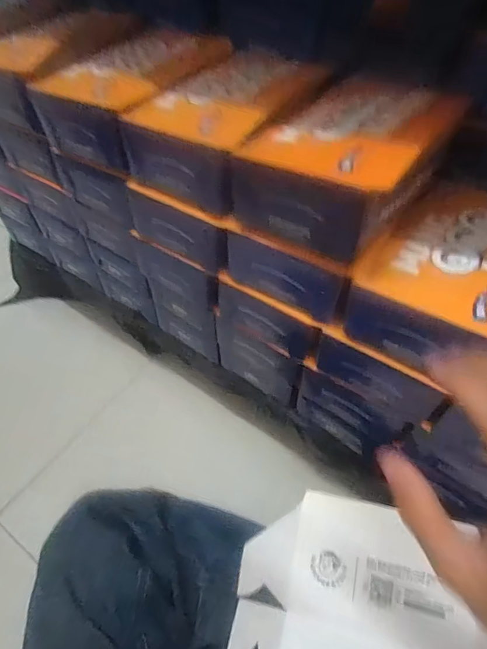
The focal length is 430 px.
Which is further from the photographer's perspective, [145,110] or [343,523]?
[343,523]

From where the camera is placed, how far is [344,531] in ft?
1.506

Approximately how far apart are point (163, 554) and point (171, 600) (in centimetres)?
4.2

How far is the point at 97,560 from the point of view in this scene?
408 millimetres

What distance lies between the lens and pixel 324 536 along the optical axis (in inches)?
18.13

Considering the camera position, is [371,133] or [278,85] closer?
[371,133]

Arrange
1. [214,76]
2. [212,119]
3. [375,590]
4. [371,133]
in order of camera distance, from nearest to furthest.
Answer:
[371,133] < [212,119] < [214,76] < [375,590]

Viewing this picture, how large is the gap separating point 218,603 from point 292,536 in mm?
100

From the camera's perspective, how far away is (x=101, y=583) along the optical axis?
0.404 metres

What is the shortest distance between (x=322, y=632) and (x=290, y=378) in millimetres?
256

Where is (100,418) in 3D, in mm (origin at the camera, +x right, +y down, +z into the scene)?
(-249, 164, 744)

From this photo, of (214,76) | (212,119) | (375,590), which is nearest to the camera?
(212,119)

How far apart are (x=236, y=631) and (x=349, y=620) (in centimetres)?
11.4

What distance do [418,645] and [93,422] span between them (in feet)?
1.828

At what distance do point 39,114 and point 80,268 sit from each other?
0.272 meters

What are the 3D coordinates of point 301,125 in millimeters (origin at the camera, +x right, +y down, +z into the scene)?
(44, -151, 325)

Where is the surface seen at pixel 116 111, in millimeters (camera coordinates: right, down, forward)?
(-107, -180, 362)

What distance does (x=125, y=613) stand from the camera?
0.400m

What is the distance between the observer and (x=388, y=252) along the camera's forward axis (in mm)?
336

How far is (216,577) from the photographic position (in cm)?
44.0

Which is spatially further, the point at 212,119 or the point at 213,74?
the point at 213,74

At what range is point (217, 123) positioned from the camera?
0.334 m

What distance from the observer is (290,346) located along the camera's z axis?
0.433 metres
